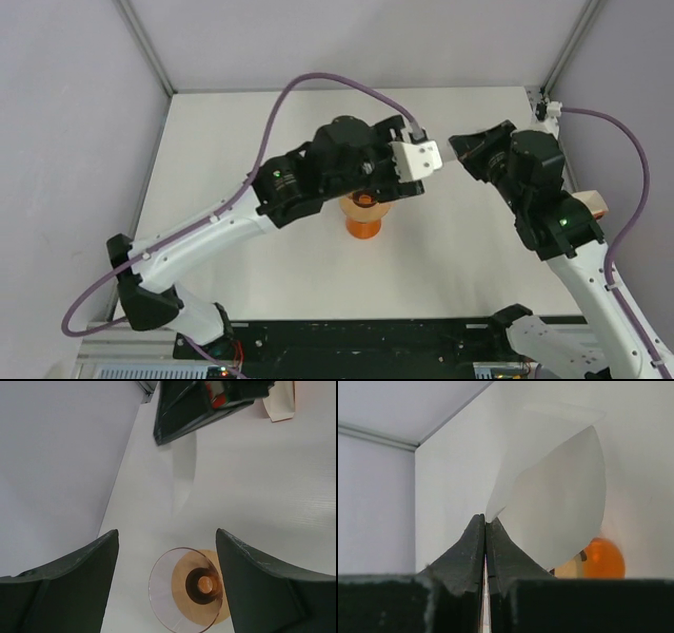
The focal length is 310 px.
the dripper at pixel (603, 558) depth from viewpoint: 44.4 cm
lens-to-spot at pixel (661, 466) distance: 42.4 cm
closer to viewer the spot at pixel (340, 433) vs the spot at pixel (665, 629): The spot at pixel (665, 629)
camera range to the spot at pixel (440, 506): 85.1 cm
